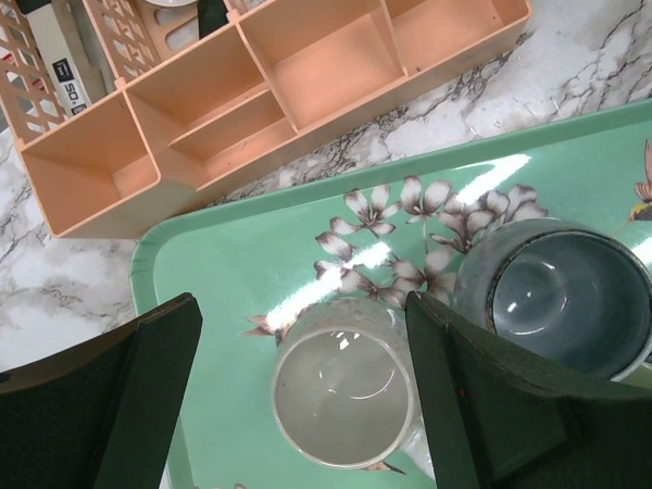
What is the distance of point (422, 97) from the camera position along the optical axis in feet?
1.020

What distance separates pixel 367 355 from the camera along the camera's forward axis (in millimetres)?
307

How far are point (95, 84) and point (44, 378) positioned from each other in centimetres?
32.2

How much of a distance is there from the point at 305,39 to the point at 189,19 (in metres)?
0.116

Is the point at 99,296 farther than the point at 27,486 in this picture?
Yes

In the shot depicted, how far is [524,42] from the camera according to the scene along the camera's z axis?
11.78 inches

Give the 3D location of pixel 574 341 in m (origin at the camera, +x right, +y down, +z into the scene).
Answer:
(0.152, 0.059, 0.258)

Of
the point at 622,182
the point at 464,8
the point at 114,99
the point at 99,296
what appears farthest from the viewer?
the point at 99,296

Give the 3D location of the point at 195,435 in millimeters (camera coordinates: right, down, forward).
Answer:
(-105, 152, 336)

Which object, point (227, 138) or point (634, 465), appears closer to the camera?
point (634, 465)

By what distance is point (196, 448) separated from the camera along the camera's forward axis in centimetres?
33.6

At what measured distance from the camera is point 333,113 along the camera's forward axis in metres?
0.281

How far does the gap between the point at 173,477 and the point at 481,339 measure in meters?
0.323

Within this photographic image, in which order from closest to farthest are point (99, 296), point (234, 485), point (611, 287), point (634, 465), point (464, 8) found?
point (634, 465), point (611, 287), point (464, 8), point (234, 485), point (99, 296)

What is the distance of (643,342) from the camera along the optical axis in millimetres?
201

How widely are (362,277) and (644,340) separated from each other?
0.553 ft

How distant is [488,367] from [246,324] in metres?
0.267

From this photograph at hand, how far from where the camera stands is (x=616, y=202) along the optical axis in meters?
0.283

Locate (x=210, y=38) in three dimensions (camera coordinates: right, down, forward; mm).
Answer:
(-67, -119, 245)

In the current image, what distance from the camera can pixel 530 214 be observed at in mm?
292

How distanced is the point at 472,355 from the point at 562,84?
0.918ft

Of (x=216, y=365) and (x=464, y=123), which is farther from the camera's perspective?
(x=216, y=365)

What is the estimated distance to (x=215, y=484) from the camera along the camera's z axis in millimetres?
332
